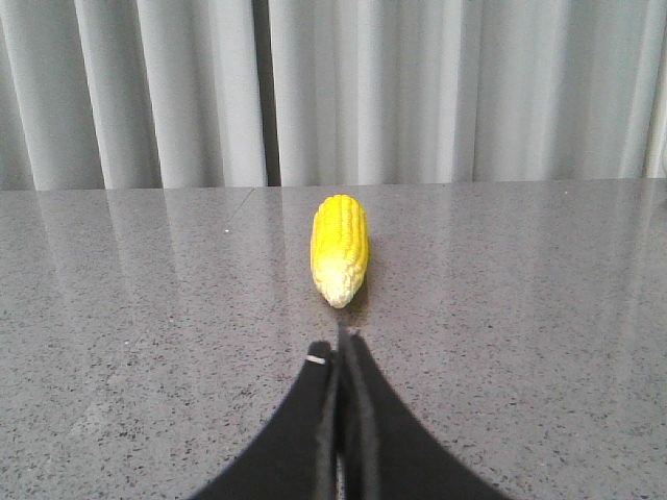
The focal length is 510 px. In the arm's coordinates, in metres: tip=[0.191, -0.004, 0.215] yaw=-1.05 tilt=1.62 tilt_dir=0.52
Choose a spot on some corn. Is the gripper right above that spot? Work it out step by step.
Corn: at (341, 249)
Where the gripper would land: below the image
Offset right in the image ~ -0.002 m
Offset up in the image ~ 0.260 m
Image right, in the arm's axes = (cos(yaw), sin(yaw)) = (cos(-1.05), sin(-1.05)) = (0.498, -0.867)
Image up, in the arm's axes = (-sin(yaw), cos(yaw)) = (0.867, 0.498)
Move = offset right * image right + offset up * image up = -0.002 * (0.498, -0.867) + 0.260 * (0.867, 0.498) = (0.224, 0.131) m
Target = tip + move = (0.191, -0.004) + (0.224, 0.131) = (0.415, 0.127) m
Distance to move = sqrt(0.224**2 + 0.131**2) = 0.259 m
Lined up (within 0.02 m)? 0.259 >= 0.02, so no
